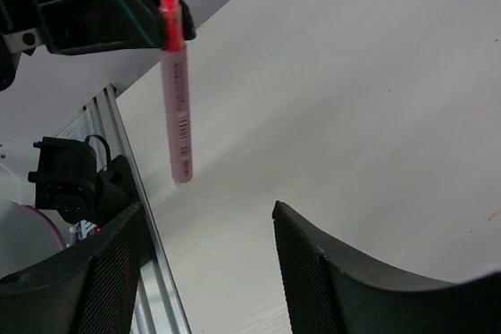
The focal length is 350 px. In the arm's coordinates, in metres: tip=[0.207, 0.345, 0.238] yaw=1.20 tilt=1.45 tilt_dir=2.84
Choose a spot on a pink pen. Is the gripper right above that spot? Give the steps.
Pink pen: at (174, 55)
Spot straight below the gripper: (338, 302)
Offset right in the picture: about 0.012 m (measured parallel to the ground, though from here the point appears left of the landing spot)
Offset up in the picture: about 0.046 m
Picture right, in the arm's axes = (cos(yaw), sin(yaw)) = (cos(1.20), sin(1.20)) = (0.362, 0.932)
Picture up, in the arm's axes = (-sin(yaw), cos(yaw)) = (-0.932, 0.362)
Move = offset right * picture right + offset up * picture up = 0.012 * (0.362, 0.932) + 0.046 * (-0.932, 0.362) = (-0.039, 0.028) m
Goal = tip + move = (0.207, 0.345) + (-0.039, 0.028) = (0.168, 0.373) m
Distance to move = sqrt((-0.039)^2 + 0.028^2) = 0.048 m
Lined up (within 0.02 m)? 0.048 >= 0.02, so no
